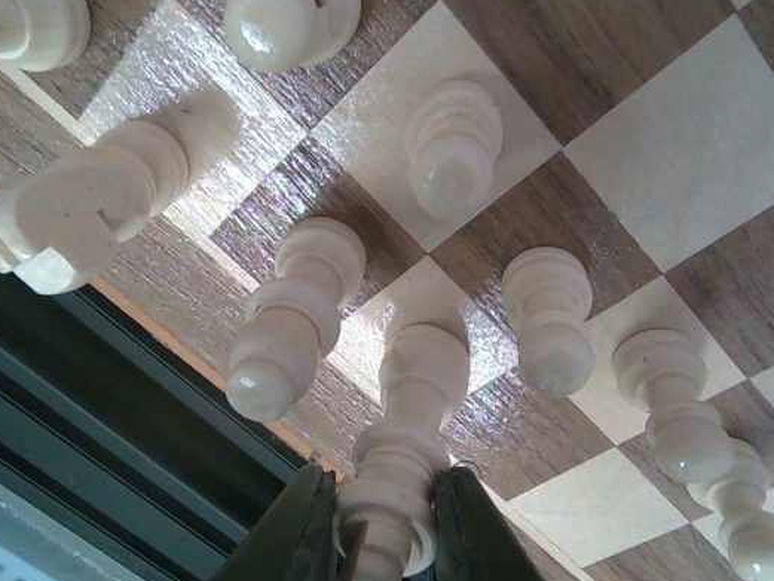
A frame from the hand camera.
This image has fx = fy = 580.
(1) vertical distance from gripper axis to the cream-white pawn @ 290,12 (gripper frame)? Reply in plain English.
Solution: In the wrist view, the vertical jog that puts the tool tip in line with the cream-white pawn @ 290,12 is 0.072 metres up.
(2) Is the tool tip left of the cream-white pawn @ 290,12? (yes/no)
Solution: no
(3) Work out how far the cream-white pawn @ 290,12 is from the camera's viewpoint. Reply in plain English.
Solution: The cream-white pawn @ 290,12 lies at roughly 0.067 metres from the camera.
